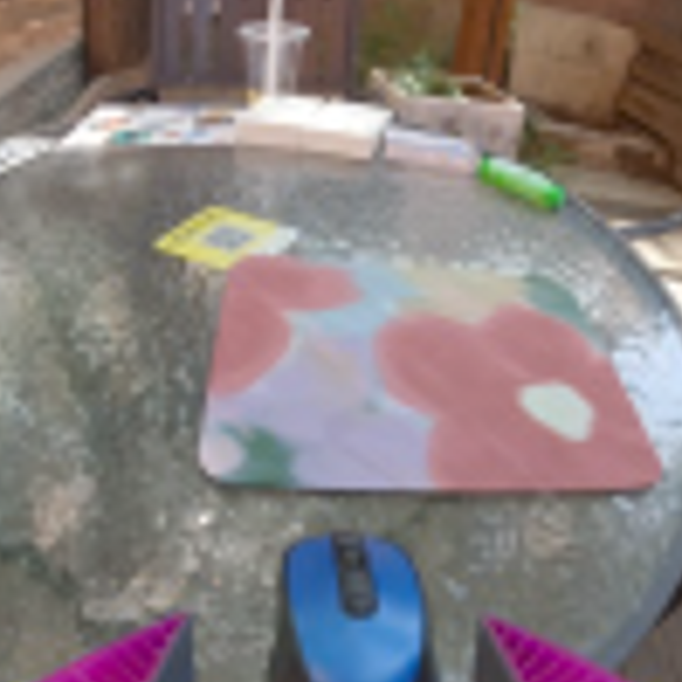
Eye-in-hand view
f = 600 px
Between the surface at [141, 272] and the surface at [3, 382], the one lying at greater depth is the surface at [141, 272].
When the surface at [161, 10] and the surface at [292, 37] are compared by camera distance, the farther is the surface at [161, 10].
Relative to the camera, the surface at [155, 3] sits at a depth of 1.162 m.
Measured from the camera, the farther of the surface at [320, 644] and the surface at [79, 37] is the surface at [79, 37].
